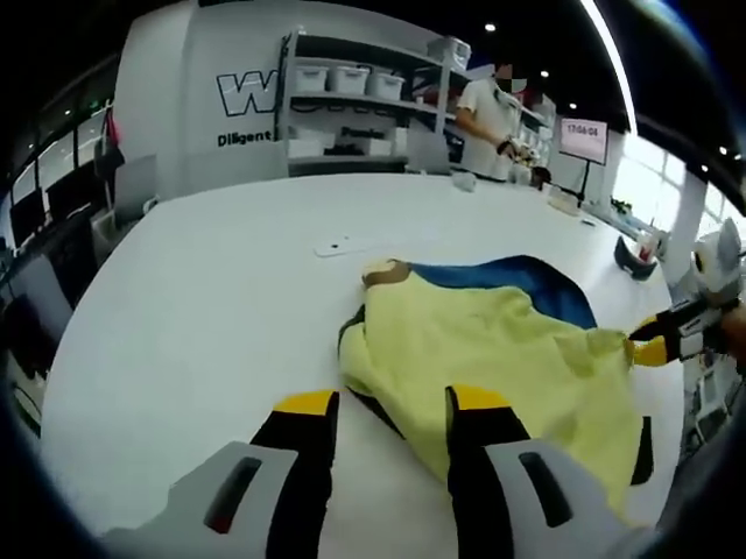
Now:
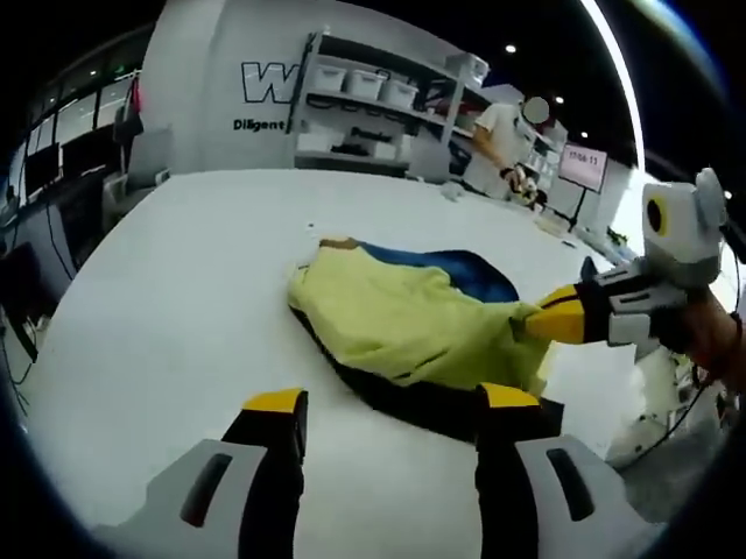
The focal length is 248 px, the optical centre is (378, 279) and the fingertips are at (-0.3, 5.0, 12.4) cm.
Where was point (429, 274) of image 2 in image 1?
[505, 297]
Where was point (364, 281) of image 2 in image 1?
[431, 321]
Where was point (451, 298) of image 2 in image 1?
[543, 328]
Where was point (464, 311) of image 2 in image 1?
[568, 347]
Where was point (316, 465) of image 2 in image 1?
out of view
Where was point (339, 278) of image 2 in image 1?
[403, 324]
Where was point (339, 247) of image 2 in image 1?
[392, 281]
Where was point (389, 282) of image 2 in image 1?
[459, 315]
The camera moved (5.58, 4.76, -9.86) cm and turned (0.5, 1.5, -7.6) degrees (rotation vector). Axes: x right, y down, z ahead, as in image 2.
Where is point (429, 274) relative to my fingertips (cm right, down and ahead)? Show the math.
Match in image 1: (505, 297)
Lens distortion: too large to triangulate
Estimated depth ≈ 35.1 cm
Right of the camera ≈ 7.4 cm
Down from the camera ≈ -0.7 cm
Offset = (right, down, depth) - fingertips = (7.4, -0.7, 35.1) - (-0.3, 5.0, 12.4) = (7.7, -5.7, 22.7) cm
Would the fingertips close on that exact spot? no
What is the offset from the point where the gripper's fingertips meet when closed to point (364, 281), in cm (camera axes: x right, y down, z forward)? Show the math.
Match in image 1: (431, 321)
Lens distortion: small
With the camera's turn undone = (431, 321) rotated by (-0.5, -1.5, 7.6) degrees = (418, 329)
Shift in x = 418 - 364 = 54 px
Pixels from centre = 418 - 378 = 40 px
Depth = (focal length × move right - pixels from centre × move ahead) / shift = (248 × 5.58 - 40 × (-9.86)) / 54 = (1383.84 - (-394.4)) / 54 = 1778.24 / 54 = 32.9 cm
Right of the camera = (x - centre x) × depth / focal length = (364 - 378) × 32.9 / 248 = -1.9 cm
Down from the camera = (y - centre y) × depth / focal length = (281 - 279) × 32.9 / 248 = 0.3 cm
Offset = (right, down, depth) - fingertips = (-1.9, 0.3, 32.9) - (-0.3, 5.0, 12.4) = (-1.6, -4.7, 20.5) cm
Would the fingertips close on that exact spot? no
